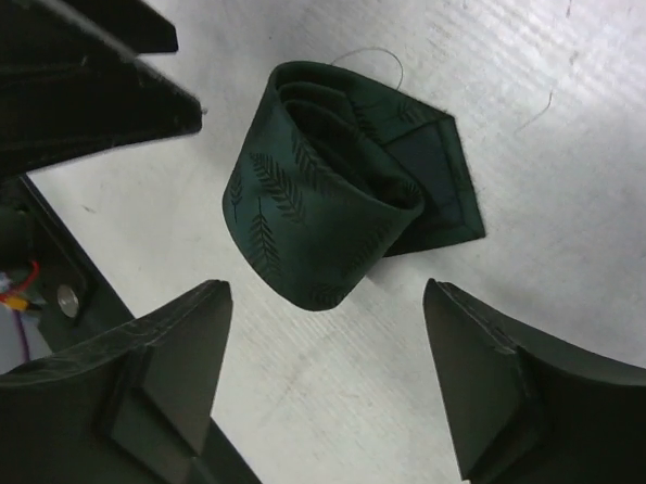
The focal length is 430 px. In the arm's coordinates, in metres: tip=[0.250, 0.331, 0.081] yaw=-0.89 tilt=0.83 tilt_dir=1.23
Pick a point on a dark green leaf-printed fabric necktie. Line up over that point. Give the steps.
Dark green leaf-printed fabric necktie: at (391, 192)
Going straight down, the gripper lands at: (360, 262)
Error right in the picture ≈ 0.001 m
Error up in the picture ≈ 0.026 m
Picture right, in the arm's axes = (cos(yaw), sin(yaw)) = (cos(-0.89), sin(-0.89)) = (0.629, -0.777)
Picture up, in the arm's axes = (-sin(yaw), cos(yaw)) = (0.777, 0.629)
Move = error right * picture right + error up * picture up = 0.001 * (0.629, -0.777) + 0.026 * (0.777, 0.629) = (0.021, 0.016) m
Goal = tip + move = (0.250, 0.331) + (0.021, 0.016) = (0.271, 0.347) m
Length of the move = sqrt(0.021^2 + 0.016^2) = 0.026 m
Lined up before moving (within 0.02 m)? 0.026 >= 0.02, so no
